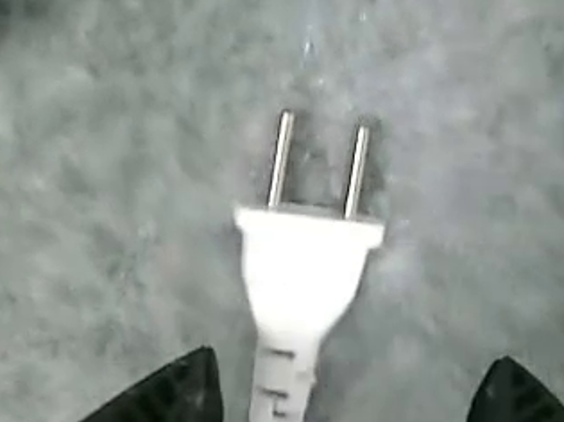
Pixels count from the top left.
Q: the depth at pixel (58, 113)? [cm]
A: approx. 13.5 cm
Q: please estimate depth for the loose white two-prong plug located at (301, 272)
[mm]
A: approx. 140 mm
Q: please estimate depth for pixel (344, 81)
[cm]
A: approx. 14.1 cm
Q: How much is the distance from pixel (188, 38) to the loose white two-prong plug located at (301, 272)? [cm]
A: approx. 4.4 cm
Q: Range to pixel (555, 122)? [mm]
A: approx. 149 mm
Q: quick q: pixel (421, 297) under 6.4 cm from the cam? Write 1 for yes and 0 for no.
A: 0
